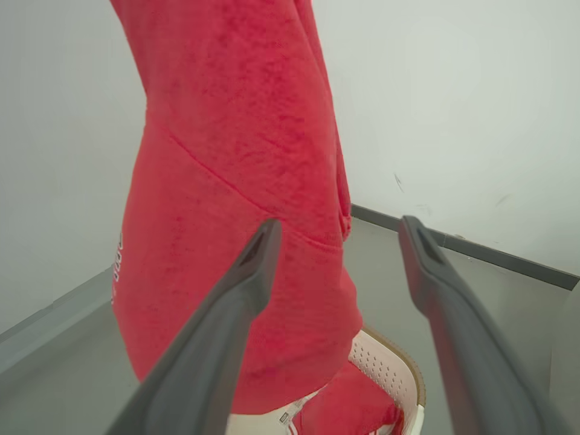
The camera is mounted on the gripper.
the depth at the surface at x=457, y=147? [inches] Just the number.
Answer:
26.9
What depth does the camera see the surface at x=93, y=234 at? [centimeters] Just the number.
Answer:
69.5
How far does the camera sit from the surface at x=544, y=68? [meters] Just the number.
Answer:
0.516
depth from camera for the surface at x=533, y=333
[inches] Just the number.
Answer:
22.8
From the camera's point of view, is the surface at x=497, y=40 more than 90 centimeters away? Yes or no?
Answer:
no
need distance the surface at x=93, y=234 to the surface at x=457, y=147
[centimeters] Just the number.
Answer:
84.5
